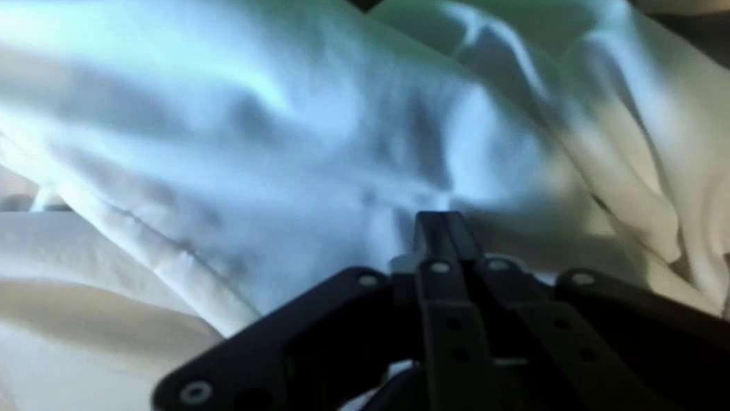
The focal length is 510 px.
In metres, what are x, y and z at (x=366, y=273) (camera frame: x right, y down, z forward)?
(0.000, 0.016, 0.123)

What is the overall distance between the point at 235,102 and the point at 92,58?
0.05m

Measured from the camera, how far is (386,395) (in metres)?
0.09

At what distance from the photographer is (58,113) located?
161 millimetres

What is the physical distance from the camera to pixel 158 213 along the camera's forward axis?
171mm

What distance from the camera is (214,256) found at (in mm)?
175

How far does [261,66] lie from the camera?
0.15 meters

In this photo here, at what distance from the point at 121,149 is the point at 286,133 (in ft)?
0.18

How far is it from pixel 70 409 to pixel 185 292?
94mm

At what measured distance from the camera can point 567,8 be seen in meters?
0.16

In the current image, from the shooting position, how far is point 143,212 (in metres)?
0.17

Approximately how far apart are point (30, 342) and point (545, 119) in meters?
0.20

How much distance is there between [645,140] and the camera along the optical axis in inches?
6.26

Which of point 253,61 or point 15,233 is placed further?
point 15,233

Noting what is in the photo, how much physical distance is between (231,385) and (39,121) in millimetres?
124

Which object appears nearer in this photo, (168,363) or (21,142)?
(21,142)

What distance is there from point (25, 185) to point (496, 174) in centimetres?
18.6

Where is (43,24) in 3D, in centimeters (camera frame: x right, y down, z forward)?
(-10.6, -6.0, 16.4)

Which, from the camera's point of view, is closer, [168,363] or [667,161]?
[667,161]

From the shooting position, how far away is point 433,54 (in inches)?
5.90

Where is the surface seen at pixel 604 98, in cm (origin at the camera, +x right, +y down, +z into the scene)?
(7.2, -3.3, 15.7)
